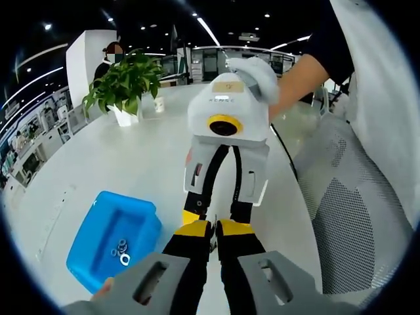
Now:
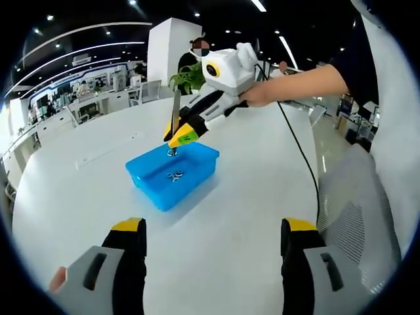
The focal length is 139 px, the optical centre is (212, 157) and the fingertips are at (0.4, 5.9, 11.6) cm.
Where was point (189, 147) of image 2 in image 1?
[116, 201]
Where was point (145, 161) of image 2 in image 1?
[82, 243]
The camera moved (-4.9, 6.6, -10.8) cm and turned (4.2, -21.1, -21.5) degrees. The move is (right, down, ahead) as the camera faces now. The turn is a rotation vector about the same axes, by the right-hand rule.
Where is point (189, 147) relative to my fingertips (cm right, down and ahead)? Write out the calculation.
In image 1: (116, 201)
Lens distortion: large, but it has little effect on this depth
Corrected for the turn = (116, 201) rotated by (-4.2, 21.1, 21.5) degrees = (168, 180)
Parallax in y = 180 - 147 = 33 px
Pixels from centre = 180 - 157 = 23 px
Depth = (focal length × move down - pixels from centre × move ahead) / parallax = (139 × 6.6 - 23 × (-10.8)) / 33 = (917.4 - (-248.4)) / 33 = 1165.8 / 33 = 35.3 cm
Right of the camera ≈ -6.0 cm
Down from the camera ≈ -2.7 cm
Offset = (right, down, depth) - fingertips = (-6.0, -2.7, 35.3) - (0.4, 5.9, 11.6) = (-6.4, -8.6, 23.7) cm
Between the fingers? no
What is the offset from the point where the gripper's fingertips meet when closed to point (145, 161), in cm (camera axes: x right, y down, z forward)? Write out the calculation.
In image 1: (82, 243)
Lens distortion: too large to triangulate
Depth by eye ≈ 27.5 cm
Right of the camera ≈ -14.6 cm
Down from the camera ≈ 0.8 cm
Offset = (right, down, depth) - fingertips = (-14.6, 0.8, 27.5) - (0.4, 5.9, 11.6) = (-15.0, -5.1, 15.9) cm
Between the fingers? no
